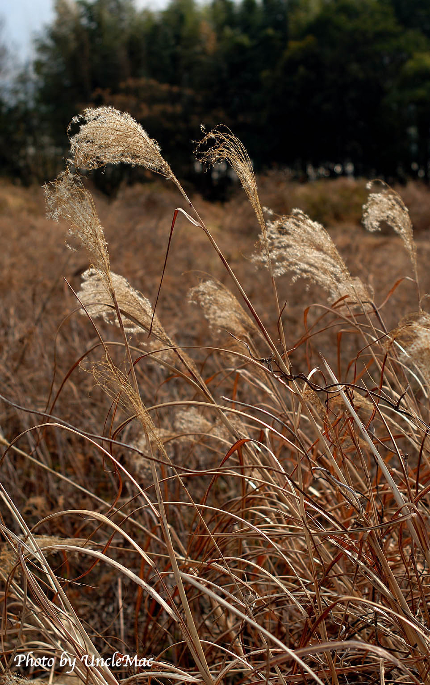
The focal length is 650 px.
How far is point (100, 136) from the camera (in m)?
1.025
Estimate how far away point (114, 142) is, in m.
1.025
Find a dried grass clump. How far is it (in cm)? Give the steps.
Position in the image: (309, 257)
Endpoints: (267, 227), (371, 299)
Size in the image = sqrt((371 - 267)^2 + (299 - 227)^2) = 126 px
Actual size: about 25.0 cm
Distance = focal length * actual size / size in the image = 650 * 25.0 / 126 = 129.0 cm
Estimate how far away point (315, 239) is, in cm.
127.3
